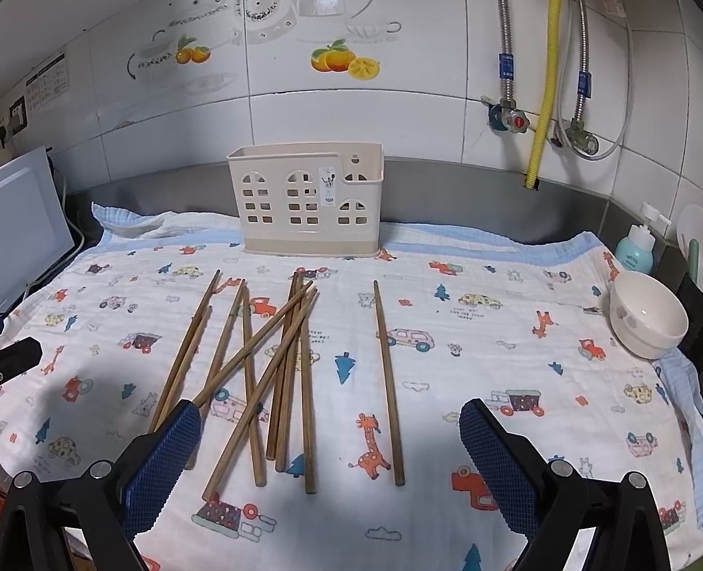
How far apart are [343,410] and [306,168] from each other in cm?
27.0

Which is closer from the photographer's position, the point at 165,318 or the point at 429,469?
the point at 429,469

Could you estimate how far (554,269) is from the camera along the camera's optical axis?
41.8 cm

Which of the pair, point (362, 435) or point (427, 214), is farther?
point (427, 214)

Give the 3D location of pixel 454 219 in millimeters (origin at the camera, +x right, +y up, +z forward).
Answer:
(168, 109, 497)

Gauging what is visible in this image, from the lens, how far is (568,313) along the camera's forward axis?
0.33 meters

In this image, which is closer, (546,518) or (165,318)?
(546,518)

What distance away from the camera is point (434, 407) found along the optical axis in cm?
23.8

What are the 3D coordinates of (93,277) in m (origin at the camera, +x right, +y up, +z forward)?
(-0.417, 0.023, 0.396)

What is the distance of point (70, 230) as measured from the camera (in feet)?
1.61

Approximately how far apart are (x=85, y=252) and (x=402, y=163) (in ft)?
2.03

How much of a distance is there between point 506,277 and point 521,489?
380mm

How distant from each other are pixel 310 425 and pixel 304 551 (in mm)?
95

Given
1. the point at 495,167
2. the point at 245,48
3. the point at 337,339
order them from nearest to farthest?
the point at 337,339 → the point at 245,48 → the point at 495,167

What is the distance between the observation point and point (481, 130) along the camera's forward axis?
43.1 cm

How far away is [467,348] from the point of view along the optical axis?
29.1 cm

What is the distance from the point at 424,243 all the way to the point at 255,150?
0.911 feet

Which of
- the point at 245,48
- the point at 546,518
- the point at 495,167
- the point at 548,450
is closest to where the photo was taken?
the point at 546,518

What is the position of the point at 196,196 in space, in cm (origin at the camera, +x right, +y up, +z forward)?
(-26.2, 15.8, 48.9)

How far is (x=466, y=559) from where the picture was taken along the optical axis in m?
0.13

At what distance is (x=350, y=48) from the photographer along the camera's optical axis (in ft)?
1.23

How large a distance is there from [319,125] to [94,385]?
458 mm

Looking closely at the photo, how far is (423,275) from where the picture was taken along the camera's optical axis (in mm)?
396
